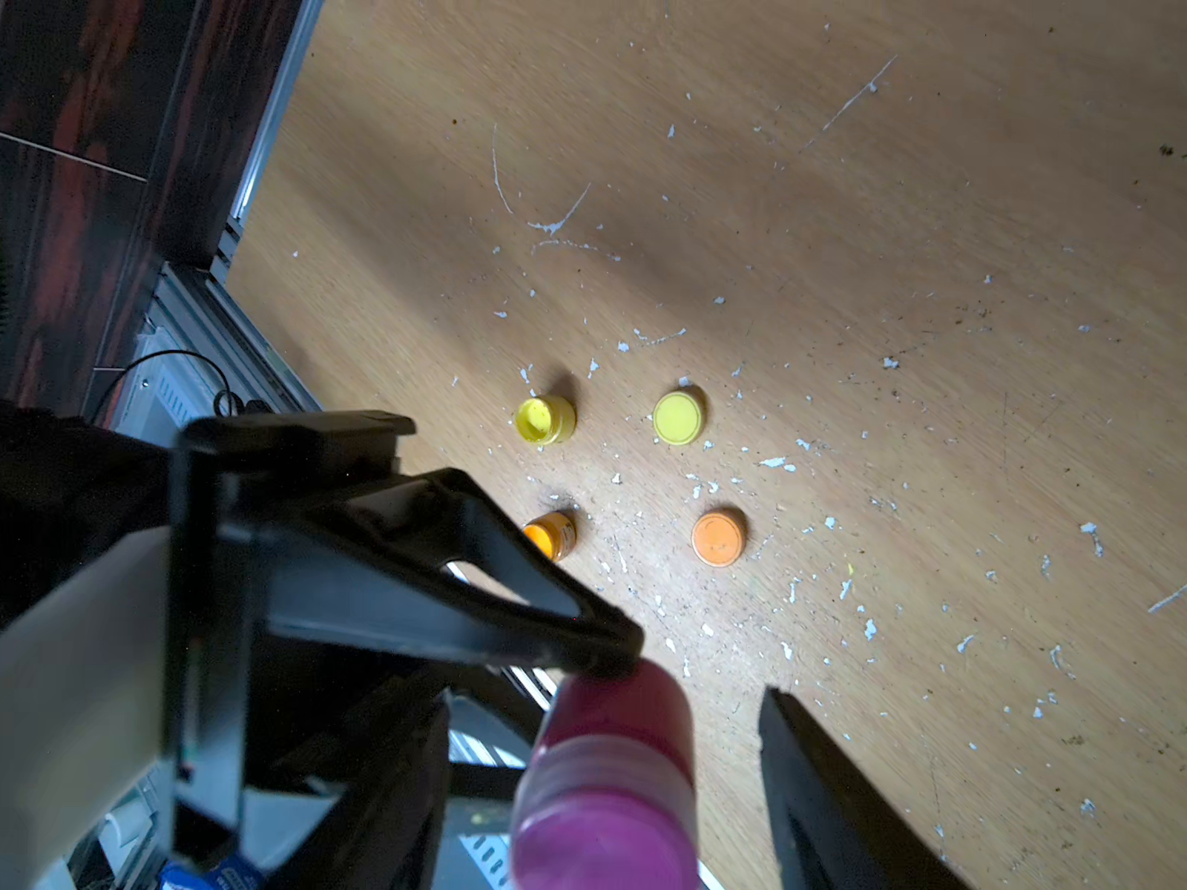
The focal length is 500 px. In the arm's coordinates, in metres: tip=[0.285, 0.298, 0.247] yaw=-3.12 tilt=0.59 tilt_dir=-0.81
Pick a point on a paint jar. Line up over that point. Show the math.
Paint jar: pixel (606, 799)
Where the gripper would land: (595, 724)
Error right in the picture ~ 0.007 m
Error up in the picture ~ -0.004 m
Picture right, in the arm's axes = (cos(yaw), sin(yaw)) = (cos(-3.12), sin(-3.12)) = (-1.000, -0.022)
Picture up, in the arm's axes = (-sin(yaw), cos(yaw)) = (0.022, -1.000)
Move = error right * picture right + error up * picture up = 0.007 * (-1.000, -0.022) + (-0.004) * (0.022, -1.000) = (-0.007, 0.004) m
New position = tip + move = (0.285, 0.298) + (-0.007, 0.004) = (0.278, 0.302) m
Distance to move = sqrt((-0.007)**2 + 0.004**2) = 0.008 m
Lined up before moving (within 0.02 m)? 0.008 < 0.02, so yes
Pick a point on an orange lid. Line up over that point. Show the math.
Orange lid: pixel (719, 539)
Where the gripper would land: (595, 724)
Error right in the picture ~ -0.018 m (measured parallel to the ground, though from here the point appears right of the landing spot)
Error up in the picture ~ -0.016 m (measured parallel to the ground, though from here the point appears above the landing spot)
Picture right, in the arm's axes = (cos(yaw), sin(yaw)) = (cos(-3.12), sin(-3.12)) = (-1.000, -0.022)
Picture up, in the arm's axes = (-sin(yaw), cos(yaw)) = (0.022, -1.000)
Move = error right * picture right + error up * picture up = -0.018 * (-1.000, -0.022) + (-0.016) * (0.022, -1.000) = (0.018, 0.016) m
New position = tip + move = (0.285, 0.298) + (0.018, 0.016) = (0.303, 0.314) m
Distance to move = sqrt(0.018**2 + 0.016**2) = 0.024 m
Lined up before moving (within 0.02 m)? 0.024 >= 0.02, so no
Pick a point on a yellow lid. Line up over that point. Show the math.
Yellow lid: pixel (680, 409)
Where the gripper would land: (595, 724)
Error right in the picture ~ -0.044 m (measured parallel to the ground, though from here the point appears right of the landing spot)
Error up in the picture ~ 0.061 m
Picture right, in the arm's axes = (cos(yaw), sin(yaw)) = (cos(-3.12), sin(-3.12)) = (-1.000, -0.022)
Picture up, in the arm's axes = (-sin(yaw), cos(yaw)) = (0.022, -1.000)
Move = error right * picture right + error up * picture up = -0.044 * (-1.000, -0.022) + 0.061 * (0.022, -1.000) = (0.045, -0.060) m
New position = tip + move = (0.285, 0.298) + (0.045, -0.060) = (0.330, 0.238) m
Distance to move = sqrt(0.045**2 + (-0.060)**2) = 0.075 m
Lined up before moving (within 0.02 m)? 0.075 >= 0.02, so no
